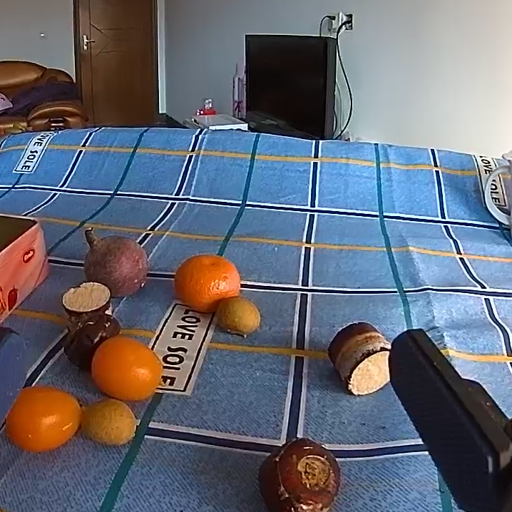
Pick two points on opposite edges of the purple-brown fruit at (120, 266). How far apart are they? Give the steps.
True span ≈ 4.8 cm
Endpoints: (85, 258), (146, 273)
Span in the image = sqrt((146 - 85)^2 + (273 - 258)^2) = 63 px
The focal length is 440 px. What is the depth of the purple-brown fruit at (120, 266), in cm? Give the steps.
Depth = focal length * true span / span in the image = 440 * 4.8 / 63 = 33.5 cm
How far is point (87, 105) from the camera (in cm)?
438.9
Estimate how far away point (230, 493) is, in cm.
17.3
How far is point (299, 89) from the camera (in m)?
1.85
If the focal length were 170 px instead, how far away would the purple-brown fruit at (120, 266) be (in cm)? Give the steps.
Depth = focal length * true span / span in the image = 170 * 4.8 / 63 = 13.0 cm
